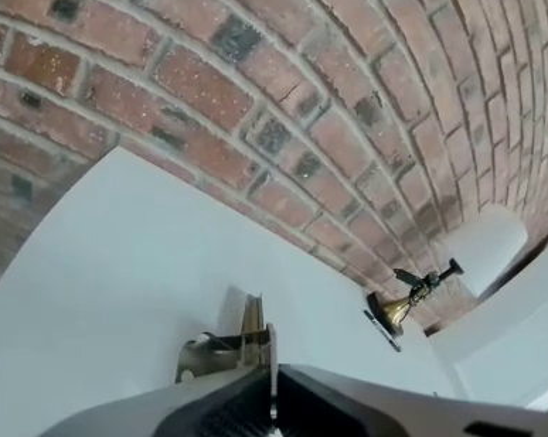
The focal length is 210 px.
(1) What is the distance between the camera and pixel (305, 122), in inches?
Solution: 10.3 inches
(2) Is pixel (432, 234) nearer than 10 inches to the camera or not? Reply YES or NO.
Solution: NO
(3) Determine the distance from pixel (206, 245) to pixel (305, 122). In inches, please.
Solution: 7.5 inches
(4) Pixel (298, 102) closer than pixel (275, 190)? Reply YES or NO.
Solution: YES
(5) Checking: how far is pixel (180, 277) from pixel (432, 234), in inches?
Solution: 22.2 inches
